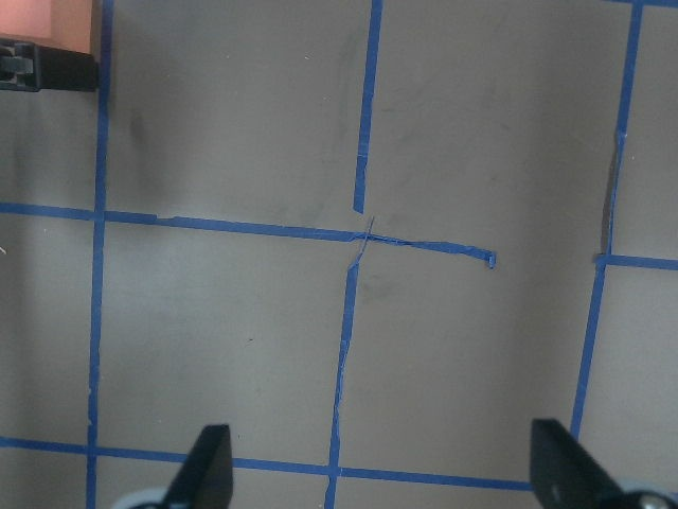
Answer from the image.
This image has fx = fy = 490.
**Camera distance of point column 618, row 360 in cm?**
47.8 centimetres or so.

**In terms of depth, which comes first from the camera: point column 206, row 435 or point column 456, row 375?**
Point column 206, row 435 is nearer.

**Report the depth value at point column 17, row 103. Measure in cm.**
It's 45.3 centimetres away.

**Is point column 212, row 235 out past 87 centimetres from the camera?**
Nope.

